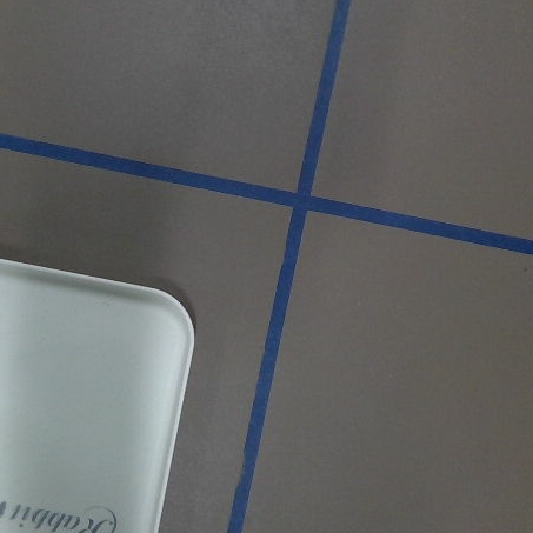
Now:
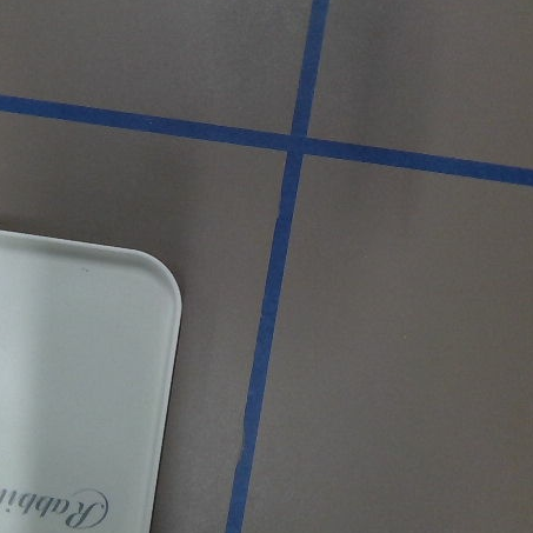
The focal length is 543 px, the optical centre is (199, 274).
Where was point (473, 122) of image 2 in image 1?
[455, 191]
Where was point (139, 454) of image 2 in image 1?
[147, 475]
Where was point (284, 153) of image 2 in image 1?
[289, 208]
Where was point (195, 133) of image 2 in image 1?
[213, 186]
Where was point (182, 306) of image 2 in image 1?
[195, 341]
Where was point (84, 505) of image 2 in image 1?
[93, 521]
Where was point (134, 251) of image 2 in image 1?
[153, 289]
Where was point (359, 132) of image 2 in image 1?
[357, 193]
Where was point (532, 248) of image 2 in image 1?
[501, 302]
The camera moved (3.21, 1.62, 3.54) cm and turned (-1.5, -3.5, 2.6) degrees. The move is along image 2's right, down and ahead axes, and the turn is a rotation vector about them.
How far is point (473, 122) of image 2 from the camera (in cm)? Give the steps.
Match in image 1: (455, 191)
Lens distortion: small
With the camera's turn undone = (455, 191) rotated by (1.5, 3.5, -2.6) degrees = (494, 161)
Shift in y = 161 - 122 = 39 px
Pixels from centre = 161 - 274 = -113 px
Depth = (focal length * move down - pixels from centre * move ahead) / shift = (543 * 1.62 - (-113) * 3.54) / 39 = (879.66 - (-400.02)) / 39 = 1279.68 / 39 = 32.8 cm
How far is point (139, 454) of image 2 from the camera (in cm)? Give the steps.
Match in image 1: (147, 475)
Lens distortion: small
With the camera's turn undone = (147, 475) rotated by (1.5, 3.5, -2.6) degrees = (189, 460)
Shift in x = 189 - 139 = 50 px
Pixels from centre = 189 - 199 = -10 px
Depth = (focal length * move right - pixels from centre * move ahead) / shift = (543 * 3.21 - (-10) * 3.54) / 50 = (1743.03 - (-35.4)) / 50 = 1778.43 / 50 = 35.6 cm
